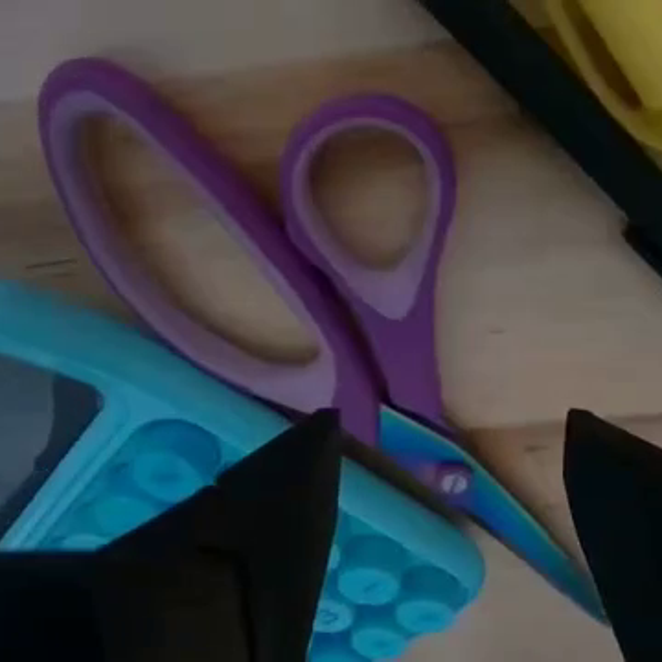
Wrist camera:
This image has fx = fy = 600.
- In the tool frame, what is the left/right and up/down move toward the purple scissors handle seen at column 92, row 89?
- Left 6.8 centimetres and up 6.1 centimetres.
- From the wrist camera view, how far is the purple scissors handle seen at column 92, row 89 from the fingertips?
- ~9.3 centimetres.
